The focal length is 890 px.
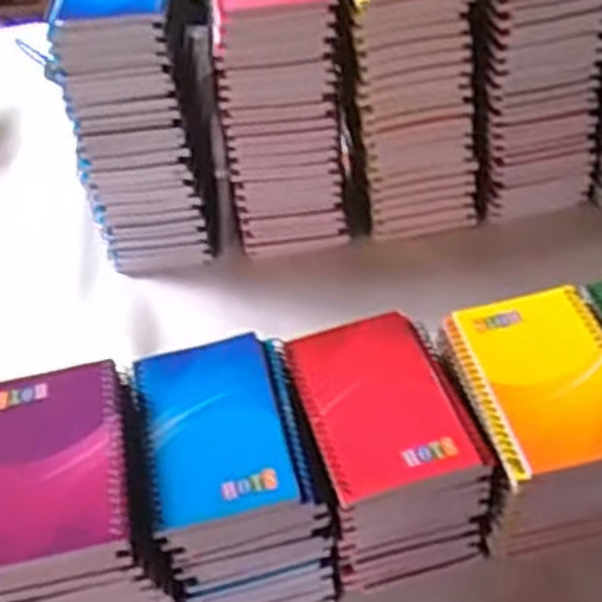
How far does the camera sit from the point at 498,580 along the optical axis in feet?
1.857

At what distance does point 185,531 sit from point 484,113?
0.430 meters

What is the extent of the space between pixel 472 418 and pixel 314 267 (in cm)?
27.9

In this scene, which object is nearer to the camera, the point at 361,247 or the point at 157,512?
the point at 157,512

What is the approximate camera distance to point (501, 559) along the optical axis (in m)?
0.568

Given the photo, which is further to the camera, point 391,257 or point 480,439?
point 391,257

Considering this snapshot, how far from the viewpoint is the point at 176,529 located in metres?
0.473

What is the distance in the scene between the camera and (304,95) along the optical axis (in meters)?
0.697

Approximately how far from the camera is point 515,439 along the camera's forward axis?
19.83 inches

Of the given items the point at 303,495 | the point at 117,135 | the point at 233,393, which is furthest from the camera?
the point at 117,135

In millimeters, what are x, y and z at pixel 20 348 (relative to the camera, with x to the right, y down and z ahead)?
(-232, 40, 734)

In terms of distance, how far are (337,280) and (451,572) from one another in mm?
271

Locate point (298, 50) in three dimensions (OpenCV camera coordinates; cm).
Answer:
(-0.2, -18.7, 67.2)

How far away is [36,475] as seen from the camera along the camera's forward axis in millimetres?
470

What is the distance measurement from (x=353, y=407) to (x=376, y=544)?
0.276 feet

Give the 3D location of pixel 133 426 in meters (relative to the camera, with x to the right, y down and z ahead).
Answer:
(-0.097, 0.073, 0.517)

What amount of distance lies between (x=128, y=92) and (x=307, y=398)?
0.296 metres

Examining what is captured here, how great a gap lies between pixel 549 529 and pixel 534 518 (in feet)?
0.089

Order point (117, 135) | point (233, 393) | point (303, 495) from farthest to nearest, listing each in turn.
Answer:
1. point (117, 135)
2. point (233, 393)
3. point (303, 495)

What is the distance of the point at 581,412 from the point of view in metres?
0.511

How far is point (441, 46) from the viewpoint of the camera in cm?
68.9

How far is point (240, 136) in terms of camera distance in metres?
0.714

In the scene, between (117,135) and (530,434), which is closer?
(530,434)
